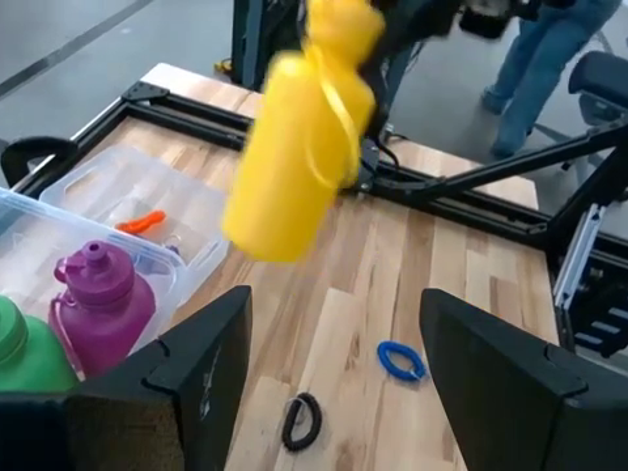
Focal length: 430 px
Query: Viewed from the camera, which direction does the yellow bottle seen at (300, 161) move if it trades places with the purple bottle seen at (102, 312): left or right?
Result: Left
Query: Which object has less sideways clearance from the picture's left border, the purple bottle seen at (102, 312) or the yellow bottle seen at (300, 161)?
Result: The purple bottle
